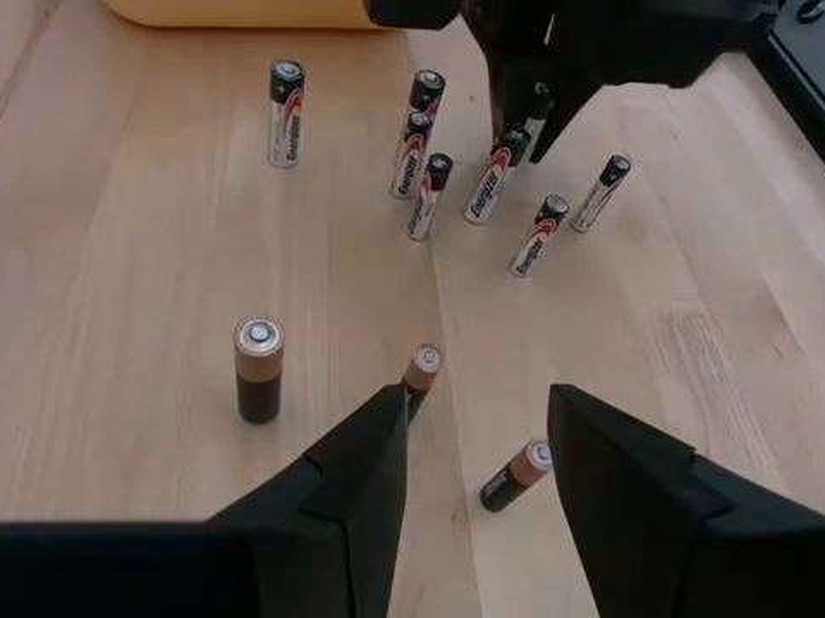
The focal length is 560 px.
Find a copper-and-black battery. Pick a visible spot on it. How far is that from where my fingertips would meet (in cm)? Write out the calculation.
Where the fingertips would meet: at (480, 408), depth ≈ 10.9 cm
Copper-and-black battery: at (256, 337), depth ≈ 15.3 cm
Forward = object depth - fingertip depth = 15.3 - 10.9 = 4.4 cm
Right of the fingertips ≈ -5.7 cm
Down from the fingertips ≈ -1.2 cm
Total distance = sqrt(forward^2 + right^2 + down^2) = sqrt(4.4^2 + (-5.7)^2 + (-1.2)^2) = 7.3 cm
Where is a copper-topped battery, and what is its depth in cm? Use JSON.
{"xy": [425, 366], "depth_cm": 16.8}
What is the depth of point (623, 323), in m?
0.26
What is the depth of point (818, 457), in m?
0.24
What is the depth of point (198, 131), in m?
0.26
